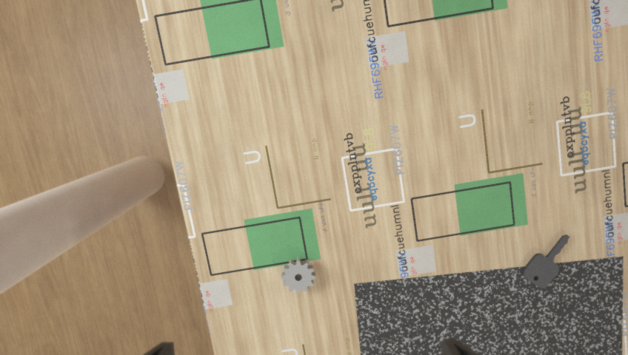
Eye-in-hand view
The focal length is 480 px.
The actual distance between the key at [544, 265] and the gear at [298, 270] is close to 20 cm.
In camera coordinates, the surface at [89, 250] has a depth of 112 cm.
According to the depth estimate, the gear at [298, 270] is 38 cm from the camera.
